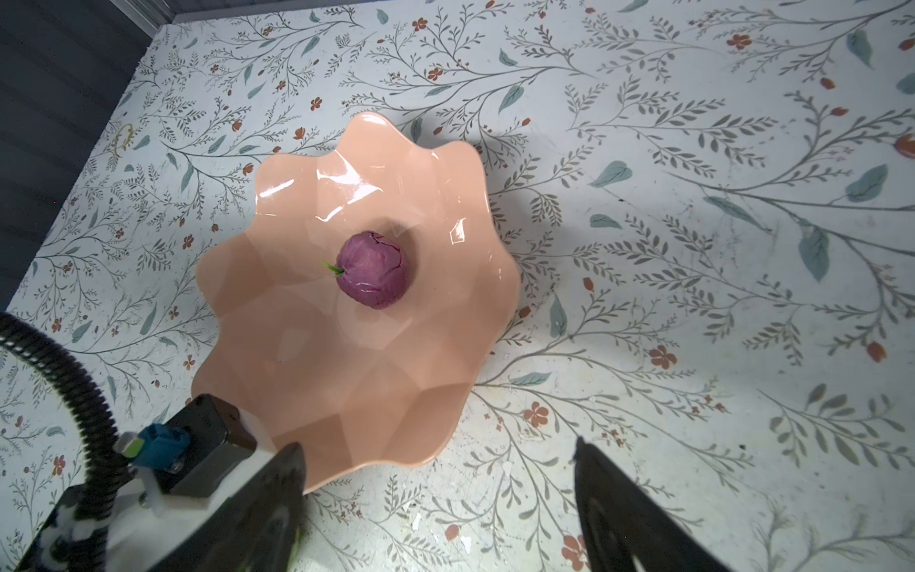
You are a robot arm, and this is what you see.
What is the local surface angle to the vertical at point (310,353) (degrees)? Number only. 66
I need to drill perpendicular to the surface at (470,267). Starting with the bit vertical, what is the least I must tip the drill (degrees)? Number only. 41
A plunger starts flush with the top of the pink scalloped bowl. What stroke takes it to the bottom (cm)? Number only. 5.9
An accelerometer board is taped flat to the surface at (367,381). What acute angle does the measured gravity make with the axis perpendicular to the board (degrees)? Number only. 28
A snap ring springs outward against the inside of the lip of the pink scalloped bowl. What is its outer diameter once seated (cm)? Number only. 23.1
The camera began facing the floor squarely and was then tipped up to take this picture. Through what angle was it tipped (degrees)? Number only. 21
